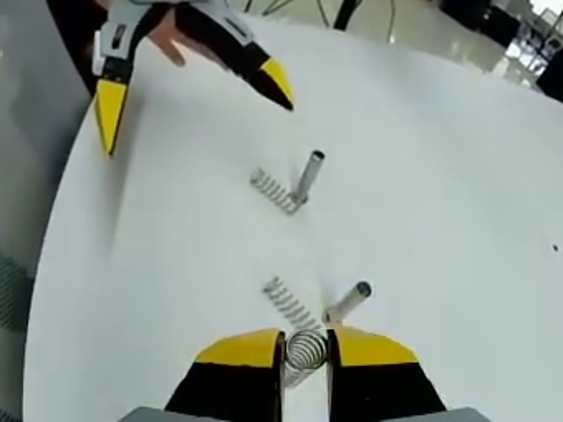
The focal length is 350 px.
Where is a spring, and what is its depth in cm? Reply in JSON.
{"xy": [264, 182], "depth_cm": 32.2}
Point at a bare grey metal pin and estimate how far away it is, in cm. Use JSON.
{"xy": [336, 315], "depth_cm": 23.7}
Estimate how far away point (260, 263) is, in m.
0.27
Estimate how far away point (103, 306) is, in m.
0.21
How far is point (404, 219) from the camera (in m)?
0.35
